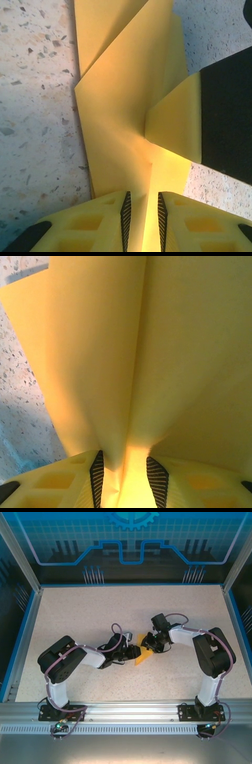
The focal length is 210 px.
- Please estimate how far the spot at 58,83 lies from the paper at 115,105. Report lengths in inches.
= 1.1
- How far off is the spot at 152,181 from whoever took this picture? Report lengths in inches.
= 4.6
- What's the difference between how far the spot at 211,180 is and how far the spot at 58,83 is from the camera? Report lengths in inches.
= 3.3
- What's the straight distance from the spot at 89,119 over to the spot at 77,60? Report lengths in inches.
= 1.1
- Nearer to camera: the paper at 115,105, or the spot at 155,19?
= paper at 115,105
- I'd like the distance from the camera to the spot at 89,119. Report lengths in inches.
= 3.6
